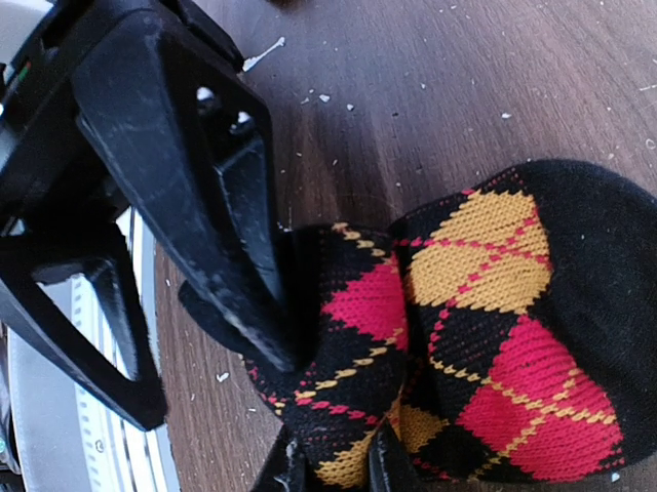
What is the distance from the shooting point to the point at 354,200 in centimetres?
12.7

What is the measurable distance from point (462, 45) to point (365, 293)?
0.11 m

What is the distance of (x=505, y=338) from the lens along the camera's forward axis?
0.07m

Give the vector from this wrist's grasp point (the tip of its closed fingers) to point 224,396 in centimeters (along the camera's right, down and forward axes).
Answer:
(-5.0, 1.3, 4.8)

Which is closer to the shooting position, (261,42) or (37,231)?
(37,231)

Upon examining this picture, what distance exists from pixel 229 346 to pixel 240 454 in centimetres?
7.9

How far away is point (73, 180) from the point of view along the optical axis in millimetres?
80

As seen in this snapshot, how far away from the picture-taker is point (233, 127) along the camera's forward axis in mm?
91

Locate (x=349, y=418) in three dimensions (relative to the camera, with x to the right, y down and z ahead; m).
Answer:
(0.004, 0.038, 0.069)

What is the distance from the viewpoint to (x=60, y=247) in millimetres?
90

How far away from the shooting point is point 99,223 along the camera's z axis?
0.371 ft

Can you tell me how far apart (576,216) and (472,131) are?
50 mm

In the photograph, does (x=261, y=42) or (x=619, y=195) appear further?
(x=261, y=42)

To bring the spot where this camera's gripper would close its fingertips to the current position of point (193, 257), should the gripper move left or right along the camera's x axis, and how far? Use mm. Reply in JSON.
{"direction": "left", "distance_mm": 27}

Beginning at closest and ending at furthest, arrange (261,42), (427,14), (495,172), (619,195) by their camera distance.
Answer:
(619,195), (495,172), (427,14), (261,42)

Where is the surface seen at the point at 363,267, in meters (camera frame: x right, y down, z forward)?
(0.007, 0.005, 0.080)

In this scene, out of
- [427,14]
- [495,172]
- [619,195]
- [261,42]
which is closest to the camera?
[619,195]

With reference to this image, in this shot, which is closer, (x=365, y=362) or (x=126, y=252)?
(x=365, y=362)

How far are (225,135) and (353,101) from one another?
2.63 inches

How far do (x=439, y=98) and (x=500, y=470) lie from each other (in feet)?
0.39

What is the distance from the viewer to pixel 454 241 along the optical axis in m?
0.08

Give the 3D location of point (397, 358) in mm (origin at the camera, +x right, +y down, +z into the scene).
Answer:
(15, 26, 77)

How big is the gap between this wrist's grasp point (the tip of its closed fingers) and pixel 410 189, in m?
0.08

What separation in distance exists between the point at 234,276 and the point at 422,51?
0.385ft

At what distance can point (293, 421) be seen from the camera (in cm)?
7.2

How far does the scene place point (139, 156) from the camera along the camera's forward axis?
0.177ft

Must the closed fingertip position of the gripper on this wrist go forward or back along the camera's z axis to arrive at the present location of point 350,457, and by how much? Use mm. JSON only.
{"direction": "back", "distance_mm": 26}
